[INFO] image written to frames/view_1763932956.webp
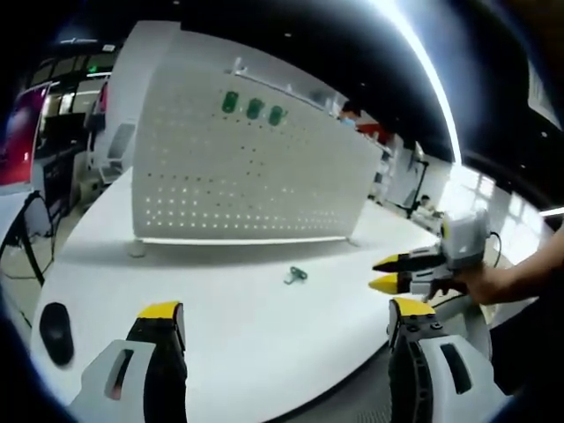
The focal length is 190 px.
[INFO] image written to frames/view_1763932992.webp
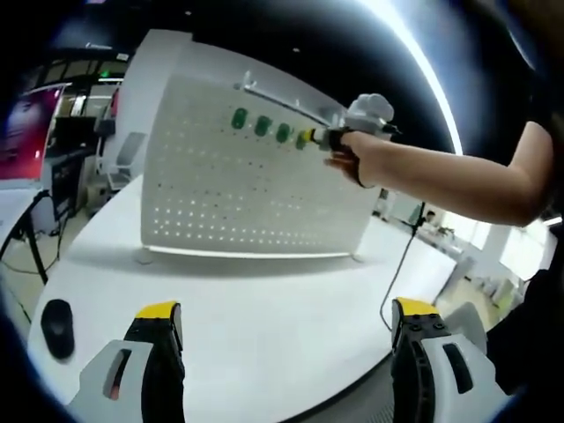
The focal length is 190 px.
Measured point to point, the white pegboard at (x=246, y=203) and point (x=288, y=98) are 2946 millimeters apart.
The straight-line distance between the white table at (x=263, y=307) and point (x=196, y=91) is 431 millimeters.
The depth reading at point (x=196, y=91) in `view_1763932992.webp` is 269 millimeters.
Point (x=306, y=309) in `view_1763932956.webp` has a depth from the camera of 314 millimeters.
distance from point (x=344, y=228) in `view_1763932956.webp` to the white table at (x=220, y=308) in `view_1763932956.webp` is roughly 526 millimeters
